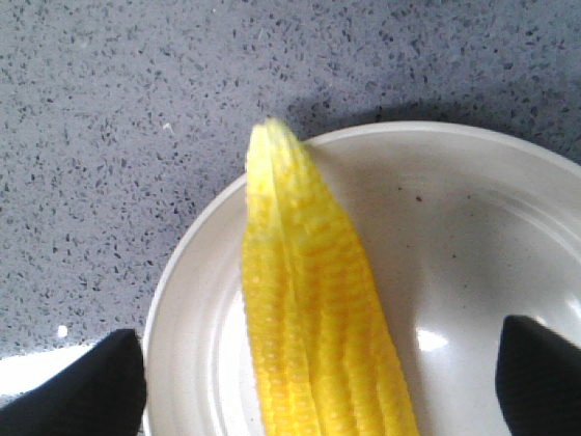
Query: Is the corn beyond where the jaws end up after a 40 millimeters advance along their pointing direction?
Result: no
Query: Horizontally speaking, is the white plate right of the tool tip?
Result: yes
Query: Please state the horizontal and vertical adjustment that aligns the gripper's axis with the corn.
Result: Go 7 millimeters to the right and 42 millimeters down.
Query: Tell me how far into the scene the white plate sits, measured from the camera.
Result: Roughly 179 millimeters.
